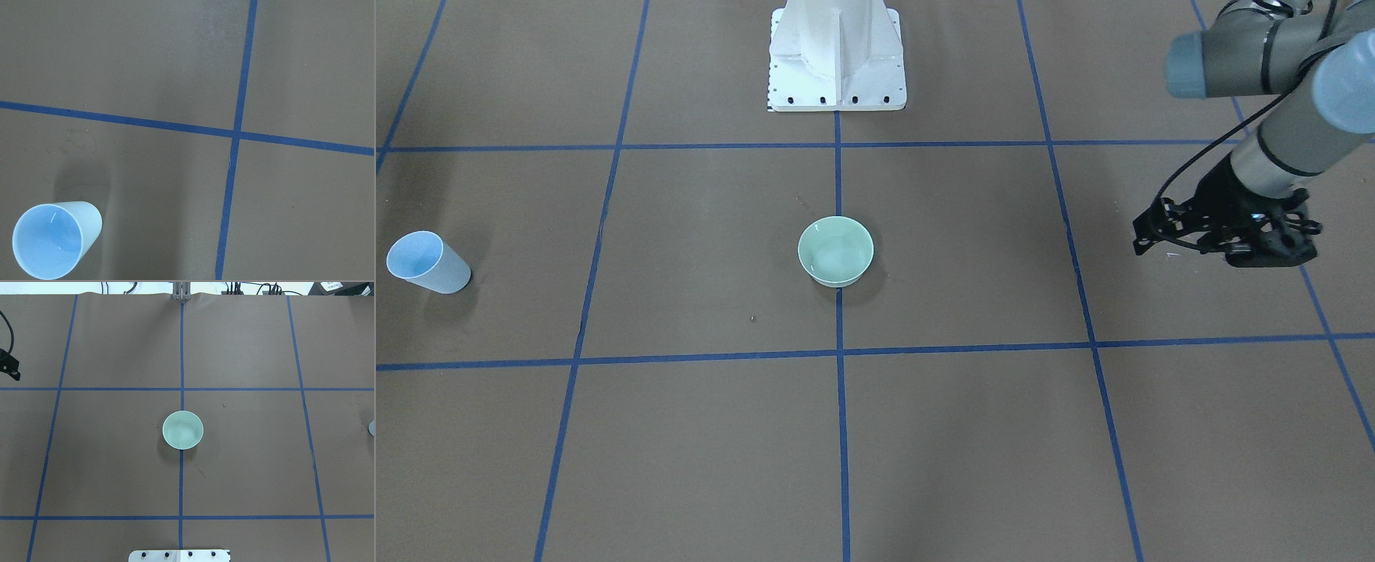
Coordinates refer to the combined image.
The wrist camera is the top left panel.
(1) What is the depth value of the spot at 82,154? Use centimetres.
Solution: 37.2 centimetres
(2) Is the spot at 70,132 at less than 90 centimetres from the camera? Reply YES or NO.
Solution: YES
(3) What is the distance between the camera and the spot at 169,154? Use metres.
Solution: 0.366 metres
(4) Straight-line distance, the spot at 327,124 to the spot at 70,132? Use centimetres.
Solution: 34.4 centimetres
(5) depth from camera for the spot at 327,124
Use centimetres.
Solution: 35.7 centimetres
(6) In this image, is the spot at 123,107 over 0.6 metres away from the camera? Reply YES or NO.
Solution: NO
